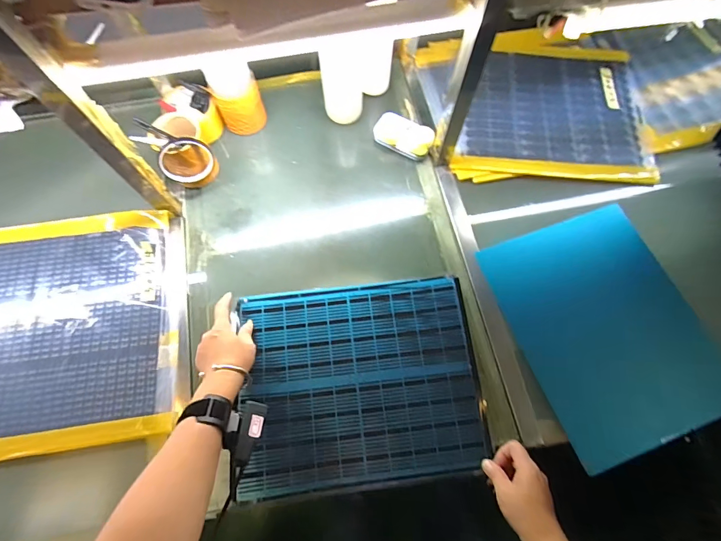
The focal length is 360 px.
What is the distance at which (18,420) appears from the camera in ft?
1.70

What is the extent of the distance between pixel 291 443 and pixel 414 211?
1.393 feet

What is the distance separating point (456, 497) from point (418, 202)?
669 mm

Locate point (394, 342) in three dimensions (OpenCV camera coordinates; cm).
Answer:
(5.4, 11.3, 57.4)

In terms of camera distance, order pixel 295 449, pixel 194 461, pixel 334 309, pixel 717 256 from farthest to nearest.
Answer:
pixel 717 256 → pixel 334 309 → pixel 295 449 → pixel 194 461

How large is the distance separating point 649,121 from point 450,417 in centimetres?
64.8

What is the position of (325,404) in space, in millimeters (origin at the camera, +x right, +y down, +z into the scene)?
(-53, 199, 542)

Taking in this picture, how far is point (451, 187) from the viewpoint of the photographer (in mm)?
661

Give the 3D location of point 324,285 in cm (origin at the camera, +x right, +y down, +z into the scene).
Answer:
(-6.2, 2.6, 62.8)

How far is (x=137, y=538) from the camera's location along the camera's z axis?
12.07 inches

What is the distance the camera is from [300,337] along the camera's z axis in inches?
22.63

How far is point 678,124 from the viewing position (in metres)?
0.65

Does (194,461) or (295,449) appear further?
(295,449)

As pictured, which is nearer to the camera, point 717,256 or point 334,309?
point 334,309

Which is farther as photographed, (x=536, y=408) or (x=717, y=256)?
(x=717, y=256)

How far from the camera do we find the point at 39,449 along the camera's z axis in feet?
1.63

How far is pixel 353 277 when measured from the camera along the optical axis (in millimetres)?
634

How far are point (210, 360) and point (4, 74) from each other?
1.218ft

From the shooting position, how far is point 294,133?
74.8 centimetres

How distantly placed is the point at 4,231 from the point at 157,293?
0.930ft

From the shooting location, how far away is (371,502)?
2.852 feet

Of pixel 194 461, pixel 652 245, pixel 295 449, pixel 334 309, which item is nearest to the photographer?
pixel 194 461

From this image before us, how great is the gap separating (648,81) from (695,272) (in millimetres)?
373
